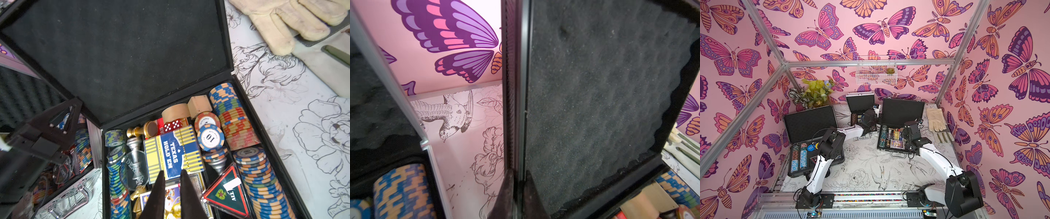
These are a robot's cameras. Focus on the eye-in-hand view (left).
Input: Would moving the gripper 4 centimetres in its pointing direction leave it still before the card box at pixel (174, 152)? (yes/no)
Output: Yes.
